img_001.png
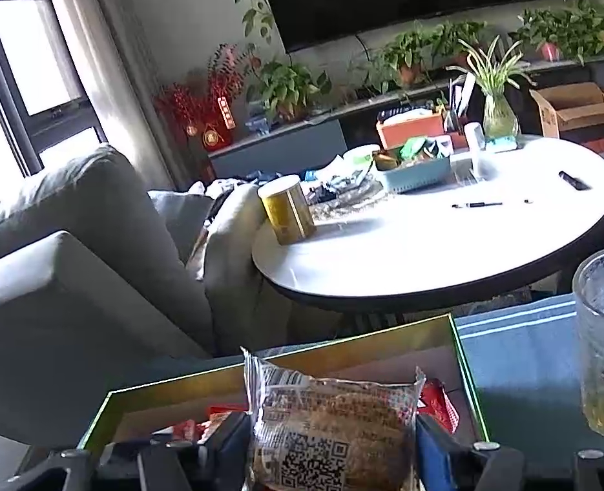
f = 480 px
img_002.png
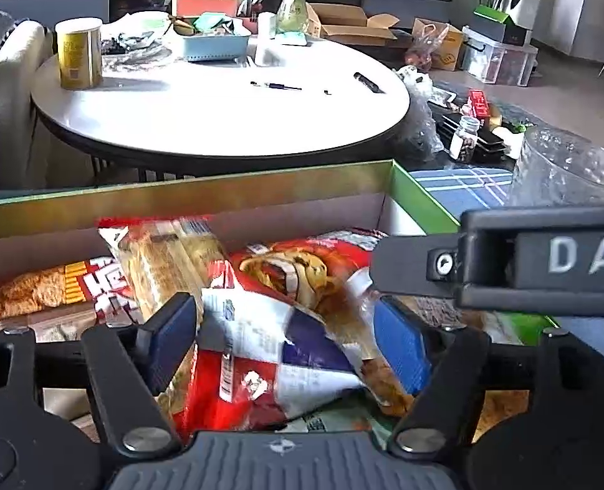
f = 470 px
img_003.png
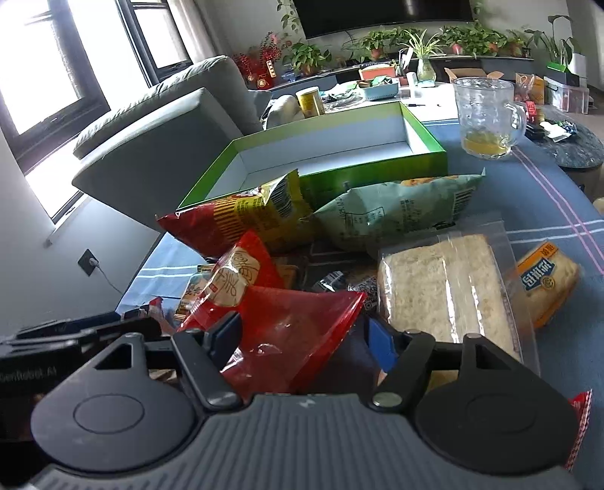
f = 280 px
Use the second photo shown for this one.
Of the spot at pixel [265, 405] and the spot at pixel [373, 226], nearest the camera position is the spot at pixel [265, 405].
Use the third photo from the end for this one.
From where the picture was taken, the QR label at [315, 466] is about 0.1 metres away.
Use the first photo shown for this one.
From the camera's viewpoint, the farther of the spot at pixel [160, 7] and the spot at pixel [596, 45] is the spot at pixel [160, 7].
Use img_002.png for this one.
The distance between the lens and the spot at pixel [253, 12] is 1.1 metres.
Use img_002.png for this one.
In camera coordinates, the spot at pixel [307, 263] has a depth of 0.2 metres.
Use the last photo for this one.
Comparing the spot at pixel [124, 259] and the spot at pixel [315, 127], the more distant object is the spot at pixel [124, 259].
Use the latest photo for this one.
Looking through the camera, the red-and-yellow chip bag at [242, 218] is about 0.2 metres away.
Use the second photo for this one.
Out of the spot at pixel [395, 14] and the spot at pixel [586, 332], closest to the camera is the spot at pixel [586, 332].
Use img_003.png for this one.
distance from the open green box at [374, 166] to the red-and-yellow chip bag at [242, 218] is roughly 0.1 metres
